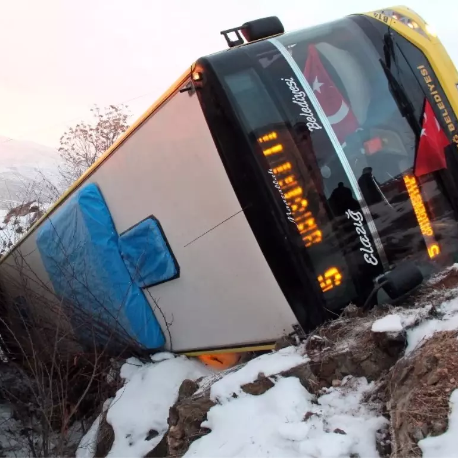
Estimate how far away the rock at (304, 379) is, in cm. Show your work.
Edge pixels: (281, 372), (317, 393)
Real span ≈ 23.9 cm
Span in the image = √((317 - 281)² + (393 - 372)²) = 42 px
Focal length ≈ 450 px
Depth = focal length × real span / span in the image = 450 × 23.9 / 42 = 256.1 cm
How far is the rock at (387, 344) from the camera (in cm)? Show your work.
Edge pixels: (373, 341), (407, 342)
Real span ≈ 18.7 cm
Span in the image = √((407 - 373)² + (342 - 341)²) = 34 px
Depth = focal length × real span / span in the image = 450 × 18.7 / 34 = 247.5 cm
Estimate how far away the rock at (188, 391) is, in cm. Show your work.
Edge pixels: (177, 395), (199, 385)
Real span ≈ 16.9 cm
Span in the image = √((199 - 177)² + (395 - 385)²) = 24 px
Depth = focal length × real span / span in the image = 450 × 16.9 / 24 = 316.9 cm
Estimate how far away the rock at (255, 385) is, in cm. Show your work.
Edge pixels: (245, 393), (268, 377)
Real span ≈ 16.3 cm
Span in the image = √((268 - 245)² + (393 - 377)²) = 28 px
Depth = focal length × real span / span in the image = 450 × 16.3 / 28 = 262.0 cm
